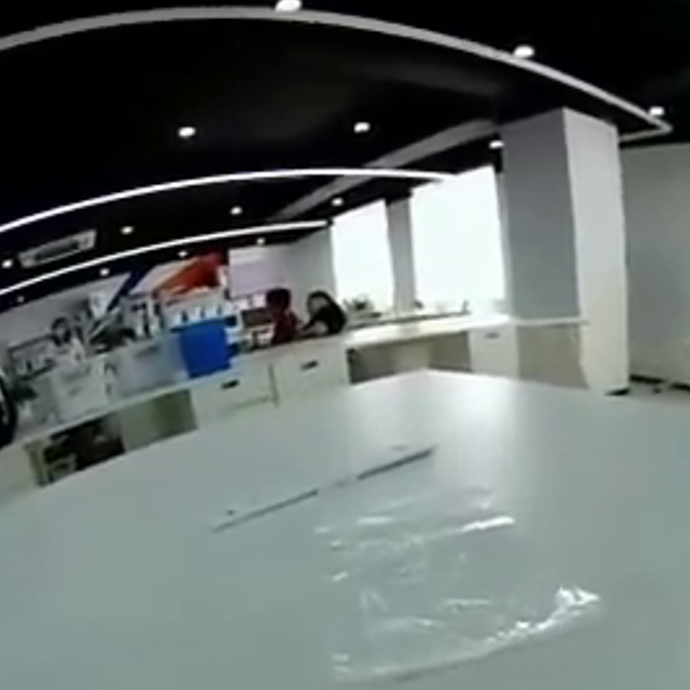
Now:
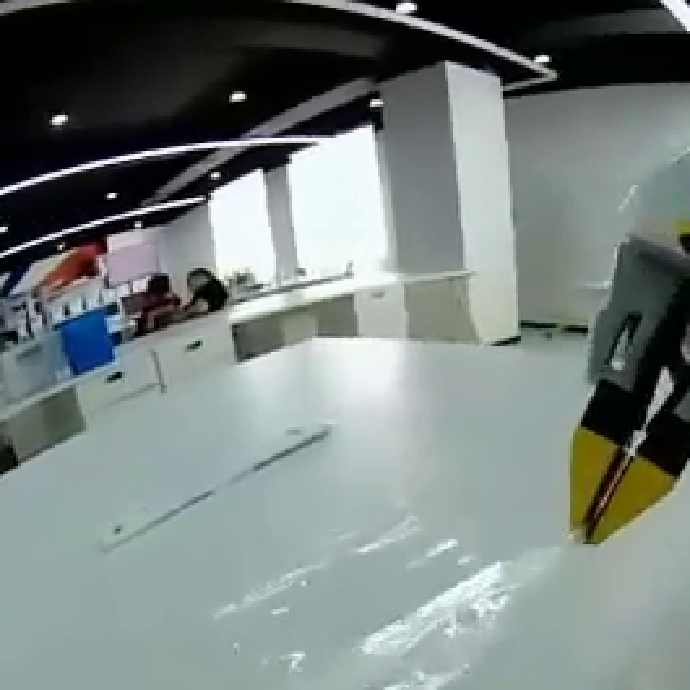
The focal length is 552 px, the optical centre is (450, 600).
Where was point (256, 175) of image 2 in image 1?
[378, 206]
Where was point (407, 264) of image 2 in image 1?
[522, 307]
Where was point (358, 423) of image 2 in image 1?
[462, 446]
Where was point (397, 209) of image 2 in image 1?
[515, 251]
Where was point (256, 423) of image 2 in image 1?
[363, 438]
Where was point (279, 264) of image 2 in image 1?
[398, 295]
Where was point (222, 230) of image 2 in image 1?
[343, 256]
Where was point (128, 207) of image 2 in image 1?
[251, 223]
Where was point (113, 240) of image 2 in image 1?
[235, 254]
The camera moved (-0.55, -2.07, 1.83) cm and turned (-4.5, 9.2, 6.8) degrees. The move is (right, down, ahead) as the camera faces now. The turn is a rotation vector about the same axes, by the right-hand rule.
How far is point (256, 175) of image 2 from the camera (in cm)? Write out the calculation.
In image 1: (378, 206)
Lens distortion: too large to triangulate
Estimated depth ≈ 458.6 cm
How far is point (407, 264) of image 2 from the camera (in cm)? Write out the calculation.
In image 1: (522, 307)
Lens distortion: too large to triangulate
Estimated depth ≈ 374.8 cm
